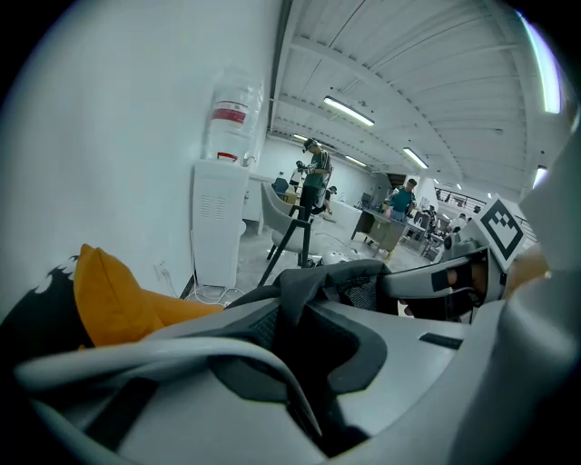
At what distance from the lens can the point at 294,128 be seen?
4.224 m

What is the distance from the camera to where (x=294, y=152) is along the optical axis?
4682 millimetres

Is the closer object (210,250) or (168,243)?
(168,243)

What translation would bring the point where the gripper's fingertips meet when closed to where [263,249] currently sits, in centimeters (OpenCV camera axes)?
(-33.1, 14.6, 147.2)

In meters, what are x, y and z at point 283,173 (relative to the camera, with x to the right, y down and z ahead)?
(-0.285, -2.237, 4.922)

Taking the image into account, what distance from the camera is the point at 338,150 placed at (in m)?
4.461

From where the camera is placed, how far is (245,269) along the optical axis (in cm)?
117.6

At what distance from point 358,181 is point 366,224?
2940mm

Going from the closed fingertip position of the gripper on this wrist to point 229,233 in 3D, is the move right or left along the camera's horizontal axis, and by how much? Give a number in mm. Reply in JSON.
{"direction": "left", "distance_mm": 372}

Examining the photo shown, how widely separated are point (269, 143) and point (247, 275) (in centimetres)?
502.7

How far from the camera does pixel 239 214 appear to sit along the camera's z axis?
2.421ft

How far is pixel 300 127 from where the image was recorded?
4118 millimetres

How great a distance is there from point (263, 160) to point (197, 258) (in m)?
4.901

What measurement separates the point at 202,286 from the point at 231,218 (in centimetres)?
57.0

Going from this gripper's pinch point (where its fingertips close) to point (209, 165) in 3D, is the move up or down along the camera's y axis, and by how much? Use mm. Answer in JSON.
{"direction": "up", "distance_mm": 387}

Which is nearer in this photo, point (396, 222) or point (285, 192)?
point (396, 222)

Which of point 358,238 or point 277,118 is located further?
point 277,118

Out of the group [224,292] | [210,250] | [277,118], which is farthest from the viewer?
[277,118]

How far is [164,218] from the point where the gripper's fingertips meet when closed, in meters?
0.640

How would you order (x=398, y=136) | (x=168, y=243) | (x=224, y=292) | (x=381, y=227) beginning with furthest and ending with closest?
(x=398, y=136) > (x=381, y=227) > (x=224, y=292) > (x=168, y=243)

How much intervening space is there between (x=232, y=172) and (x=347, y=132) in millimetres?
4362

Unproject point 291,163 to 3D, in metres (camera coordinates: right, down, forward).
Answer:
(0.022, -2.596, 4.812)

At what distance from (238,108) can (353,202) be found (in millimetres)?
5252

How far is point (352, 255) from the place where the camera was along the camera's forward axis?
2049 millimetres

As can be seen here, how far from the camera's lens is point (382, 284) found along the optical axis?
5.63 inches

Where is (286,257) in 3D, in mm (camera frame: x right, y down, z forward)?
(-55, 286, 1540)

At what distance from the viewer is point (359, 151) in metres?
4.421
